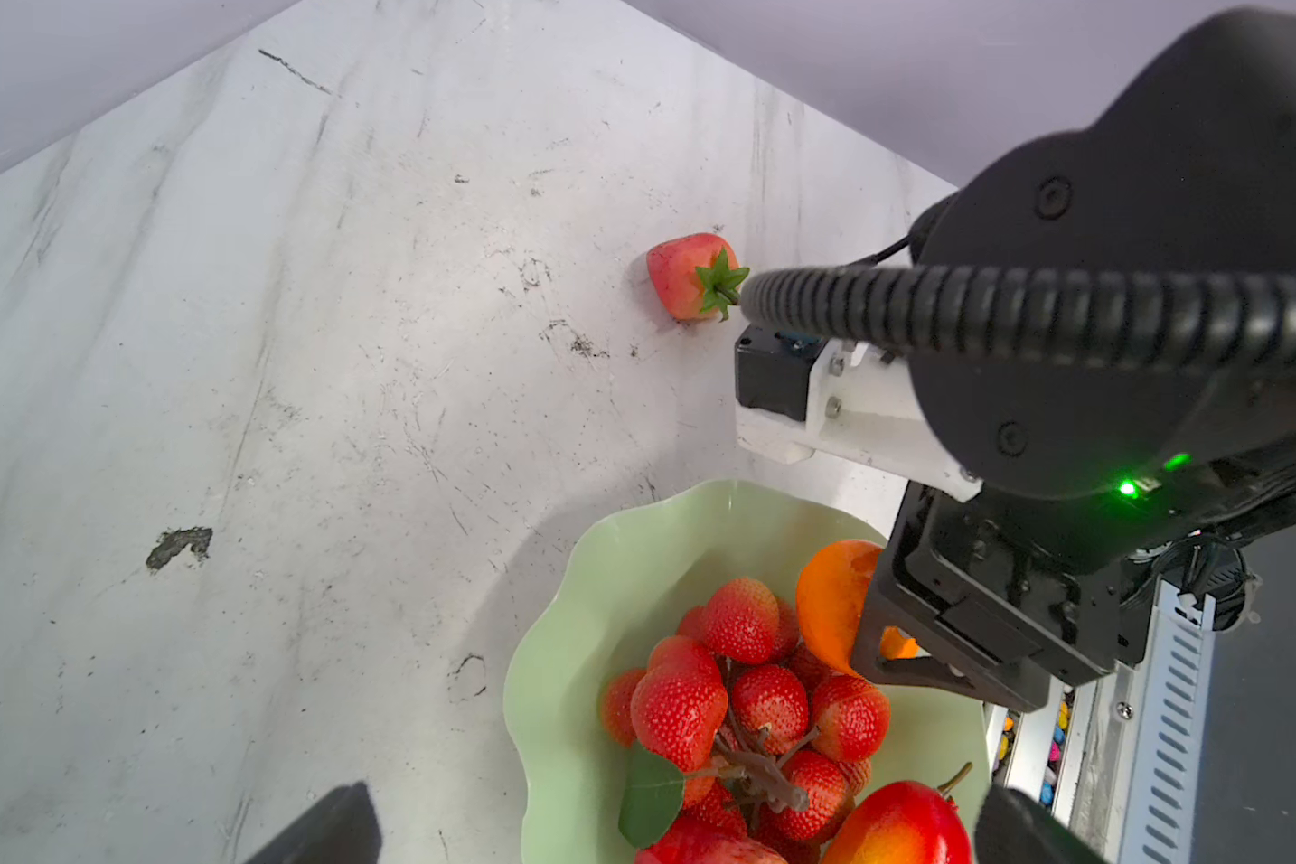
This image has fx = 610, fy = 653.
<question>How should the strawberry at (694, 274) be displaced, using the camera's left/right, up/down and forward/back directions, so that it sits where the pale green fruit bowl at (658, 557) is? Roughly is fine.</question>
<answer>left 2cm, down 17cm and back 8cm</answer>
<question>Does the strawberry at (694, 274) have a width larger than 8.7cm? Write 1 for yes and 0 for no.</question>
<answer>0</answer>
